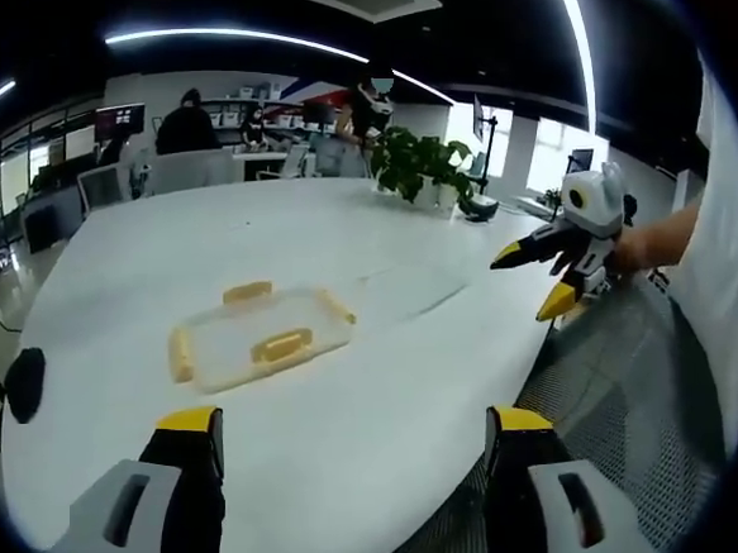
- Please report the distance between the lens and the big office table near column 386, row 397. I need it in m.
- around 0.218m
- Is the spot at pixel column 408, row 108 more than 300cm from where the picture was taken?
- yes
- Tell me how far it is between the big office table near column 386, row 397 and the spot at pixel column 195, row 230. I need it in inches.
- around 20.7in
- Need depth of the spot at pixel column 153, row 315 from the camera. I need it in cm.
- around 25.0cm
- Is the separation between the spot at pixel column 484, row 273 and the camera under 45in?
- yes
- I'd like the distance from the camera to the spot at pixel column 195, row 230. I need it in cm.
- around 49.6cm
